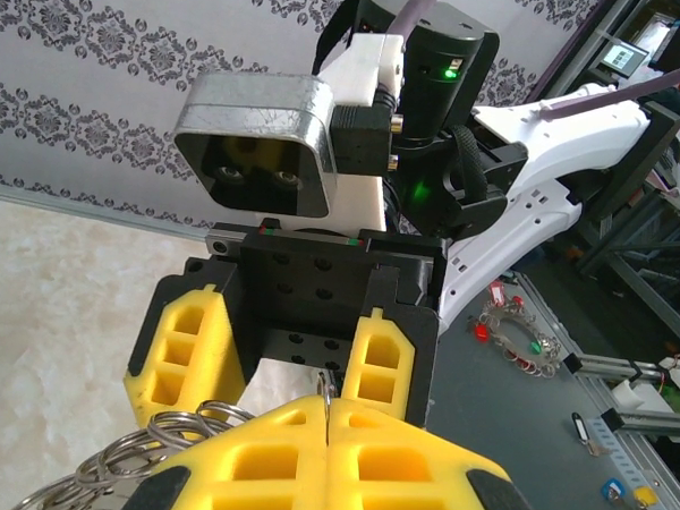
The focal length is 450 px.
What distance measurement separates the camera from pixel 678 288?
135.94 inches

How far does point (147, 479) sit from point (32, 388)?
0.42 m

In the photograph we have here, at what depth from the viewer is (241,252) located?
17.0cm

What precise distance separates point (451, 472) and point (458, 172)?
0.21 metres

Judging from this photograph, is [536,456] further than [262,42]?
Yes

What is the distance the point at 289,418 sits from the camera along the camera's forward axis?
81 millimetres

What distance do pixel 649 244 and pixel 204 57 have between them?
152.33 inches

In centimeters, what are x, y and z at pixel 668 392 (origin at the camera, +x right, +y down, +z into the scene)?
(66.2, 27.8, 91.1)

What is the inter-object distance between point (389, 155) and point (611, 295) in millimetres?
4025

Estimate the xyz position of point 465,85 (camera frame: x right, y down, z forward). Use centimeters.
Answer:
(6.1, -8.2, 21.8)

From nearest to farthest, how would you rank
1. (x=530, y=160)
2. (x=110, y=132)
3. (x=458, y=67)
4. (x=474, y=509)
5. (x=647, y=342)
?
(x=474, y=509) → (x=458, y=67) → (x=530, y=160) → (x=110, y=132) → (x=647, y=342)

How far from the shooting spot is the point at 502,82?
68.1cm

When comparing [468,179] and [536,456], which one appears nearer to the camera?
[468,179]

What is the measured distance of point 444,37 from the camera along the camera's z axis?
0.18 metres

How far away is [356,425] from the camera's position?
8.0 cm

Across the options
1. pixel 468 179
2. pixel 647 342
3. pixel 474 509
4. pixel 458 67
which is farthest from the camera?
pixel 647 342

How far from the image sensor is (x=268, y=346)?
0.20m

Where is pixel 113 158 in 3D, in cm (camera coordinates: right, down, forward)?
(-32.2, -13.8, 62.2)

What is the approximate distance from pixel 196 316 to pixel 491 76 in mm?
652

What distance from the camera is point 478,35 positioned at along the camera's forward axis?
0.627ft

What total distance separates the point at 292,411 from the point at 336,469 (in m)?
0.02

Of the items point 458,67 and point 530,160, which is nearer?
point 458,67

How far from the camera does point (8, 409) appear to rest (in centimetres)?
36.6
